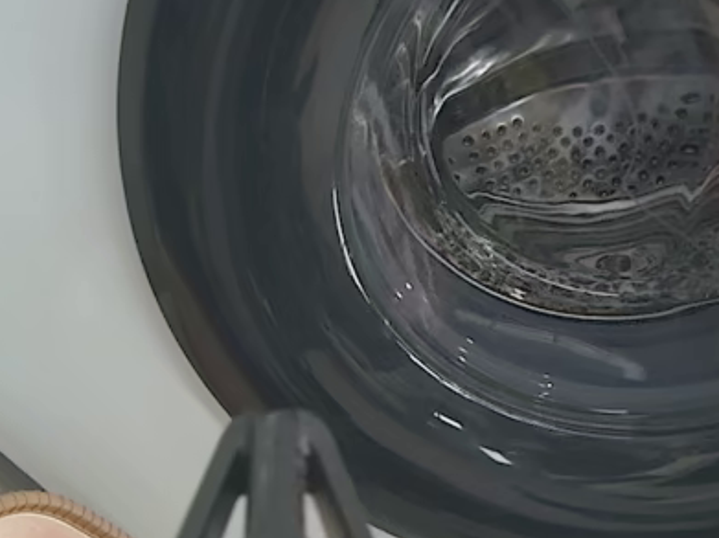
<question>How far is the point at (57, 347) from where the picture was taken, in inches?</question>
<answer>20.4in</answer>
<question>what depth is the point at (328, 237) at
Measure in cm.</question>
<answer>45.1cm</answer>
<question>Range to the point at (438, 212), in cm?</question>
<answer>48.1cm</answer>
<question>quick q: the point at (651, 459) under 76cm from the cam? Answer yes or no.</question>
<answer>Yes</answer>
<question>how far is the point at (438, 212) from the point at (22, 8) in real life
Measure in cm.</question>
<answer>22.5cm</answer>
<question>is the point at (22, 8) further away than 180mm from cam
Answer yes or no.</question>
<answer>Yes</answer>
